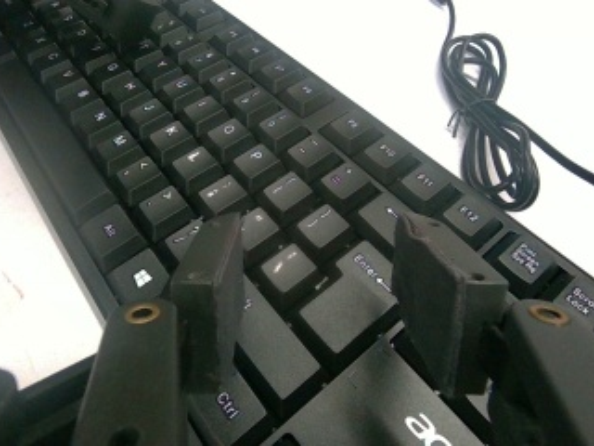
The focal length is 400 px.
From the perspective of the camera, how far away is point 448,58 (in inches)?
8.65

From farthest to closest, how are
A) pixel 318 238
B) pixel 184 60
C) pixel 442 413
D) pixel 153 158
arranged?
1. pixel 184 60
2. pixel 153 158
3. pixel 318 238
4. pixel 442 413

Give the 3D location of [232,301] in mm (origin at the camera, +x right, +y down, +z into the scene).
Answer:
(-14, 17, 86)

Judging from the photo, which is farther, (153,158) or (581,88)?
(581,88)

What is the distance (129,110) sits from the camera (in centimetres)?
17.1

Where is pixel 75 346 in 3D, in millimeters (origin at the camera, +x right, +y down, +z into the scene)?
(-74, 41, 131)

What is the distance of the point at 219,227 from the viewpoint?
93 mm

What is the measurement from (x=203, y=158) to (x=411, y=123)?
10.4cm

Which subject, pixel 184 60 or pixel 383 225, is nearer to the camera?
pixel 383 225

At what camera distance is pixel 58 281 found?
145 millimetres

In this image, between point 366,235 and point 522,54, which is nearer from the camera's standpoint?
point 366,235

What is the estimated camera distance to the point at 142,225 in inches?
5.62

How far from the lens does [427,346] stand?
8.3cm

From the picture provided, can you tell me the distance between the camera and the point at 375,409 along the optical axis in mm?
108

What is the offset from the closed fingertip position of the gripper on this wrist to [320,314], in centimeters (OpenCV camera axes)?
(0.2, 1.9, 0.6)

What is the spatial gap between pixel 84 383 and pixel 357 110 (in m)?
0.139

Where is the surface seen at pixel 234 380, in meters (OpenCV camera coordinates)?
(-0.017, 0.043, 0.109)

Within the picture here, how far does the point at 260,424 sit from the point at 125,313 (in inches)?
2.19

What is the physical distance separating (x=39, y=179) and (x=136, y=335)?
12.5 centimetres

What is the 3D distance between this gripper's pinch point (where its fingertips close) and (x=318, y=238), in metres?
0.020

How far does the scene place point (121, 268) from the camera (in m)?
0.128

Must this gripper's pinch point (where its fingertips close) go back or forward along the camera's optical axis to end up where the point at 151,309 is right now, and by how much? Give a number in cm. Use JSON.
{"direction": "back", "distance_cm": 4.4}

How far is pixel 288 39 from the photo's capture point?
23.3 centimetres

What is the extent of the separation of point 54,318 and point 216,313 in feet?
0.317

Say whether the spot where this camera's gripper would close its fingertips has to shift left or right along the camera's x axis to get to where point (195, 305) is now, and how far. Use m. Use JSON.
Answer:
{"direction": "left", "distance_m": 0.023}

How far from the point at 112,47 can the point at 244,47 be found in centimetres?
6.8

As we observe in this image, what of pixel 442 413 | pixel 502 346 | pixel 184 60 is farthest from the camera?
pixel 184 60
